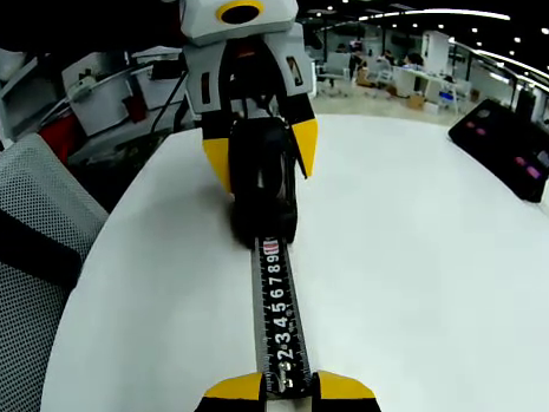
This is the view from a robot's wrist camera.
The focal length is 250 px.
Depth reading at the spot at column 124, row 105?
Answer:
103.0cm
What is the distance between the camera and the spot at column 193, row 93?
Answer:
17.7cm
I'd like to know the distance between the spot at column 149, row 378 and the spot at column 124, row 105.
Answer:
129.9cm
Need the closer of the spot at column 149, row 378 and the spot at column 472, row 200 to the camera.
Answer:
the spot at column 149, row 378
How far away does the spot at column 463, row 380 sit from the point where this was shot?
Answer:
9.0cm
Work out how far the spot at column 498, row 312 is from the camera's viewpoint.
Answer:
12.0cm
